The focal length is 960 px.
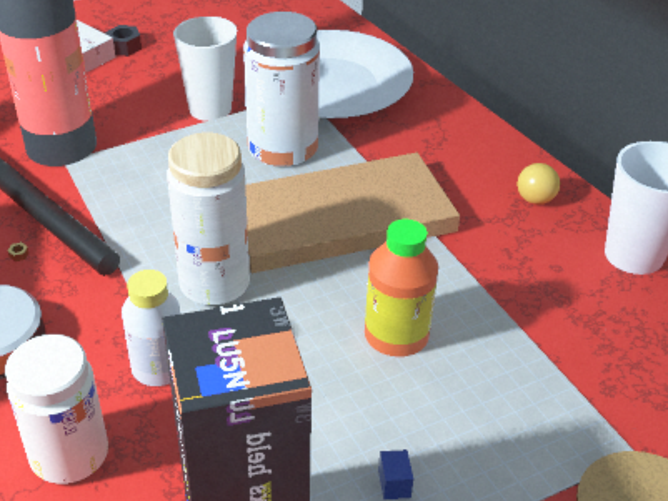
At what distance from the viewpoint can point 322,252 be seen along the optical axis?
2.878 feet

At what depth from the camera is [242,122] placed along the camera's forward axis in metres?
1.04

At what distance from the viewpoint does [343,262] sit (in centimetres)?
88.2

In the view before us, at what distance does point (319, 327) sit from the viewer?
32.31 inches

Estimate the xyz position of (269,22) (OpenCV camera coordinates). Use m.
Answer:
(-0.063, -0.221, 0.920)

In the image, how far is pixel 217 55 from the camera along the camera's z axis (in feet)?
3.24

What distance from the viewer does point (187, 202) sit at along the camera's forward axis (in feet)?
2.47

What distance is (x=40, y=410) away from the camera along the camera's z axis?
25.04 inches

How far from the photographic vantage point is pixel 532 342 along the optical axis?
2.678 ft

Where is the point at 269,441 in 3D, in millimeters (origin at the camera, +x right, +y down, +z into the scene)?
(-37, 109, 546)

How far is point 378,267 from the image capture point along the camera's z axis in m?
0.75
